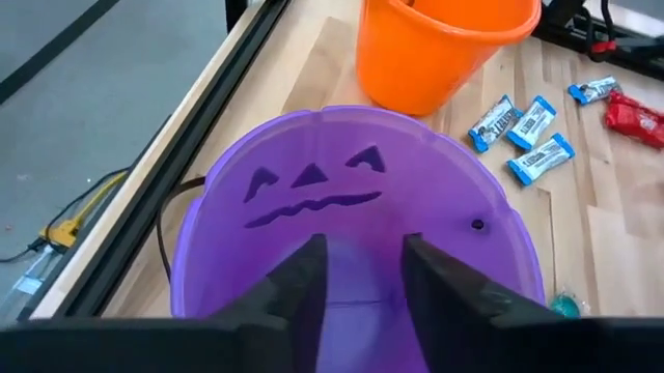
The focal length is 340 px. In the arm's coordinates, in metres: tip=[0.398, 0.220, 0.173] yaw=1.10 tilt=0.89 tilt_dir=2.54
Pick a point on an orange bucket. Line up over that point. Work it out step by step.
Orange bucket: at (427, 39)
Going straight down, the gripper lands at: (313, 328)
Offset right in the picture ≈ 0.072 m
Offset up in the picture ≈ 0.195 m
Picture right, in the arm's axes = (cos(yaw), sin(yaw)) = (cos(1.10), sin(1.10)) = (0.454, 0.891)
Picture up, in the arm's axes = (-sin(yaw), cos(yaw)) = (-0.891, 0.454)
Move = offset right × picture right + offset up × picture up = 0.072 × (0.454, 0.891) + 0.195 × (-0.891, 0.454) = (-0.141, 0.153) m
Target = tip + move = (0.398, 0.220) + (-0.141, 0.153) = (0.257, 0.373) m
Distance to move = √((-0.141)² + 0.153²) = 0.208 m
Lined up before the move (within 0.02 m)? 0.208 ≥ 0.02, so no
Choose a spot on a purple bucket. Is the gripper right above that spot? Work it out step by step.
Purple bucket: at (342, 171)
Going straight down, the gripper lands at: (313, 328)
Offset right in the picture ≈ 0.011 m
Offset up in the picture ≈ 0.094 m
Picture right, in the arm's axes = (cos(yaw), sin(yaw)) = (cos(1.10), sin(1.10)) = (0.454, 0.891)
Picture up, in the arm's axes = (-sin(yaw), cos(yaw)) = (-0.891, 0.454)
Move = offset right × picture right + offset up × picture up = 0.011 × (0.454, 0.891) + 0.094 × (-0.891, 0.454) = (-0.079, 0.052) m
Target = tip + move = (0.398, 0.220) + (-0.079, 0.052) = (0.319, 0.272) m
Distance to move = √((-0.079)² + 0.052²) = 0.095 m
Lined up (within 0.02 m)? 0.095 ≥ 0.02, so no
